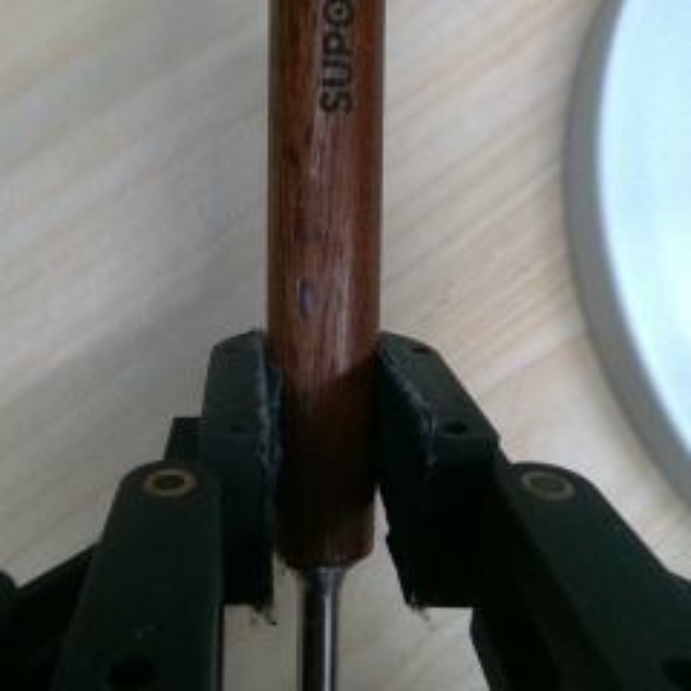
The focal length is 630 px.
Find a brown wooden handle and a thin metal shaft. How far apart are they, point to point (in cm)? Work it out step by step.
Brown wooden handle: pixel (323, 274), depth ≈ 8.9 cm
Thin metal shaft: pixel (318, 637), depth ≈ 9.0 cm
Gap in the image plane ≈ 5.2 cm
Depth gap = 9.0 − 8.9 = 0.1 cm
Total distance = √(gap in the image plane² + depth gap²) = √(5.2² + 0.1²) = 5.2 cm
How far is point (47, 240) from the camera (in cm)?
13.8
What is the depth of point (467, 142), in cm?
13.9
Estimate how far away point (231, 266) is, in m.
0.138
